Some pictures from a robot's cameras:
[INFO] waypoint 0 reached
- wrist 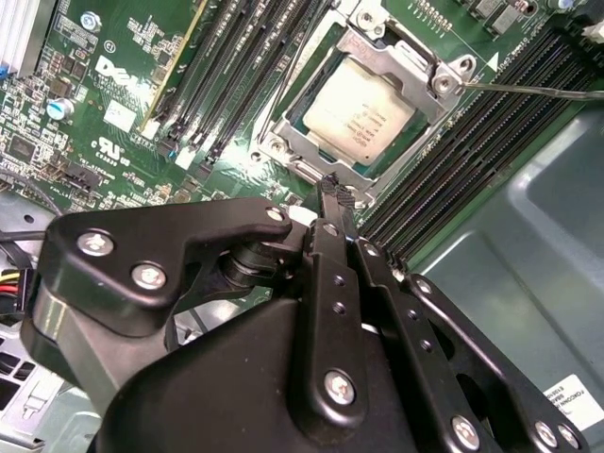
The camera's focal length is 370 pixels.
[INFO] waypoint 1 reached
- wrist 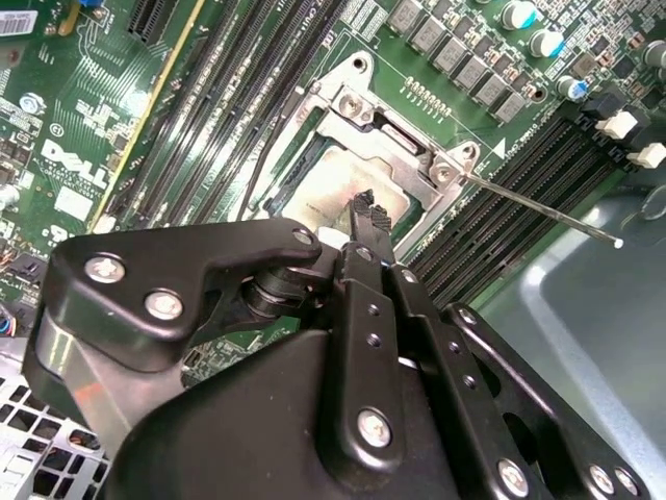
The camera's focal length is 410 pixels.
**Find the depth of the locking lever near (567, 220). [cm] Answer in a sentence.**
The distance between the lens and the locking lever near (567, 220) is 11.9cm.

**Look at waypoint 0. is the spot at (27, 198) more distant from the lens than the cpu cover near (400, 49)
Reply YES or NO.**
YES

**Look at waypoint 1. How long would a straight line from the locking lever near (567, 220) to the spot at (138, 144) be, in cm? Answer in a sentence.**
The distance of the locking lever near (567, 220) from the spot at (138, 144) is about 15.1cm.

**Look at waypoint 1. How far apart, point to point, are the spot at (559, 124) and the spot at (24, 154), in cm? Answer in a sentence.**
In the real scene, the spot at (559, 124) and the spot at (24, 154) are separated by 21.1cm, point to point.

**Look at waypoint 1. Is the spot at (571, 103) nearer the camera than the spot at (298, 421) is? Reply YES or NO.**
NO

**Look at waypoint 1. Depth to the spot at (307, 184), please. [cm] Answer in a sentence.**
Measured from the camera, the spot at (307, 184) is 16.5cm away.

